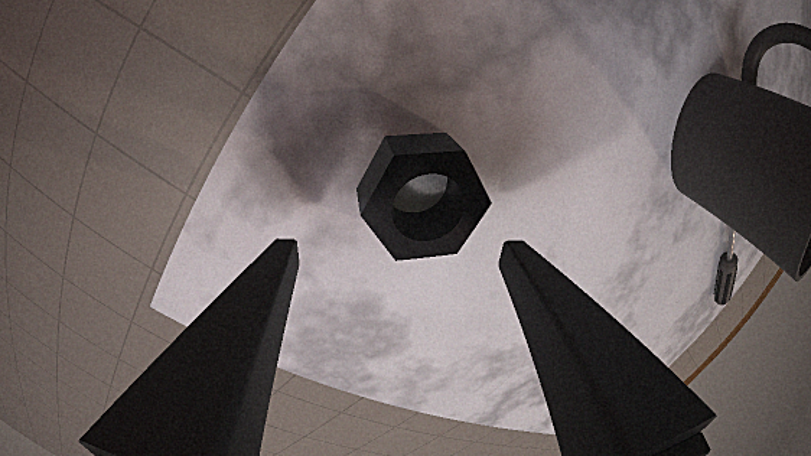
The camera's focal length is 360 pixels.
Input: Question for the scene: gripper goes 2.8 cm ahead in its facing direction — is the screwdriver still beyond it?
A) No
B) Yes
Output: B
Input: Q: in the gripper frame, how should the end effector translate to align with the mug?
A) right: 14.9 cm, up: 3.9 cm
B) right: 14.9 cm, down: 3.9 cm
C) left: 14.9 cm, down: 3.9 cm
D) left: 14.9 cm, up: 3.9 cm
Output: A
Input: Should the end effector go left or right so it's aligned with the screwdriver?
A) right
B) left
Output: A
Input: up or down in the cam view to aim at the screwdriver
A) up
B) down
Output: B
Input: Left or right: which way must the jaws travel to line up with the spot at 98,283?
A) left
B) right
Output: A
